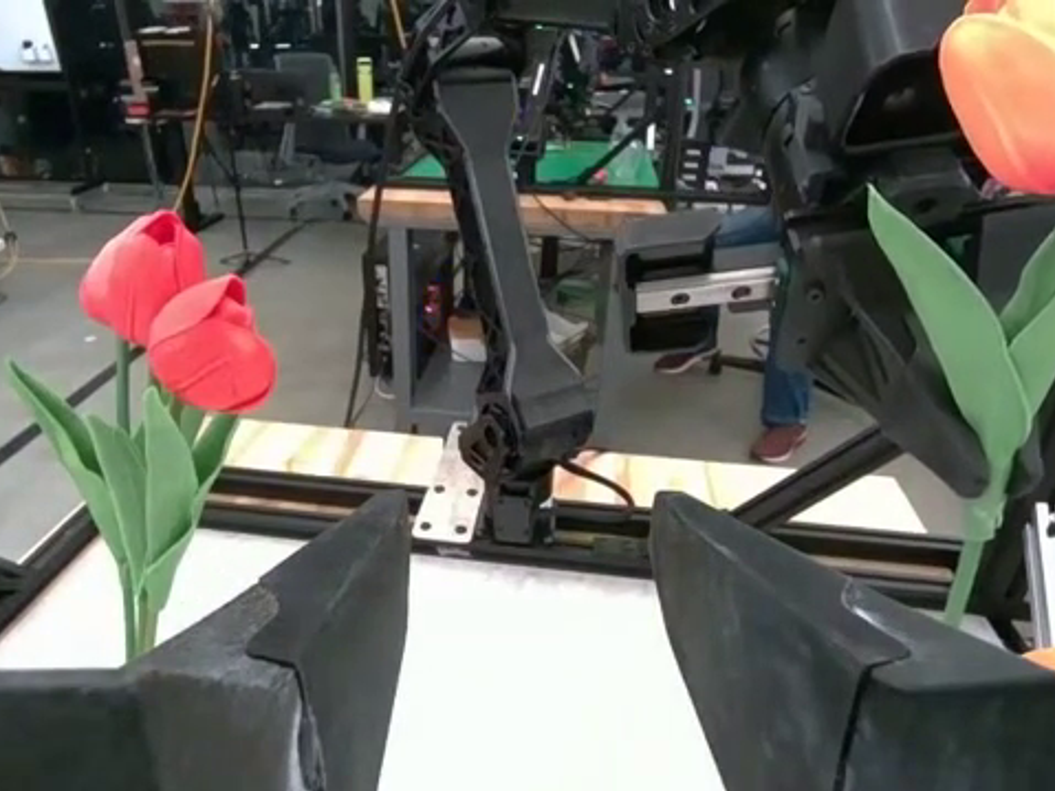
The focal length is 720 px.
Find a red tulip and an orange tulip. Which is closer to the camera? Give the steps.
Red tulip: pixel (146, 265), depth ≈ 23.3 cm
Orange tulip: pixel (1047, 62), depth ≈ 17.1 cm
Depths: 17.1 < 23.3
Answer: orange tulip
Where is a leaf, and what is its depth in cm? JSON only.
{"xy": [122, 466], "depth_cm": 26.0}
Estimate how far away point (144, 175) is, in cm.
486.3
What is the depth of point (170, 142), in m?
4.383
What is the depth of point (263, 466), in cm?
70.8
